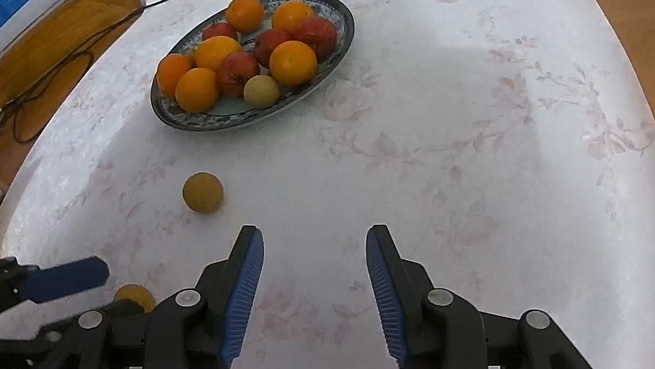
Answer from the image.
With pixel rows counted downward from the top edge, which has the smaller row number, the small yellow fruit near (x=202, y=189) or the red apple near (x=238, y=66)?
the red apple

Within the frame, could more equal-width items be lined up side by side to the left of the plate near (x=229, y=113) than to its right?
no

